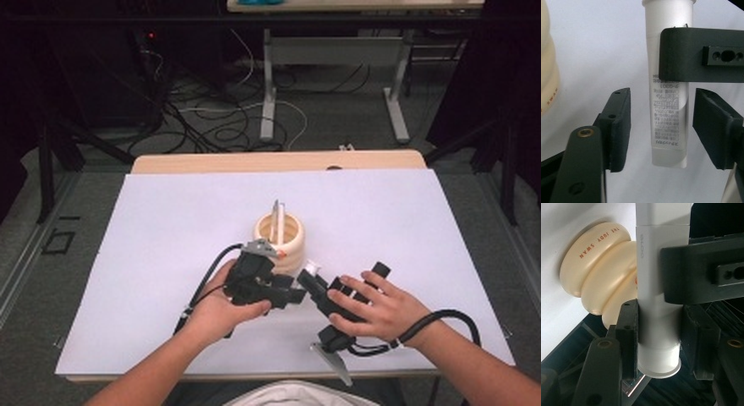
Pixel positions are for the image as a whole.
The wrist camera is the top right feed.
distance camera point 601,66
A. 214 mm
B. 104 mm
A.
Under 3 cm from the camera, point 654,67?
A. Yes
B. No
B.
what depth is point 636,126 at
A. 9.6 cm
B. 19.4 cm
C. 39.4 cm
B.
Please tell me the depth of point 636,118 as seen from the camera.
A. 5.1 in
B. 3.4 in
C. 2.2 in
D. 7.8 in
D.
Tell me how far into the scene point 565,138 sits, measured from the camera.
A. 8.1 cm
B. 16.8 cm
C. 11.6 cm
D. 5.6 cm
B.
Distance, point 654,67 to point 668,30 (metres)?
0.018 m.
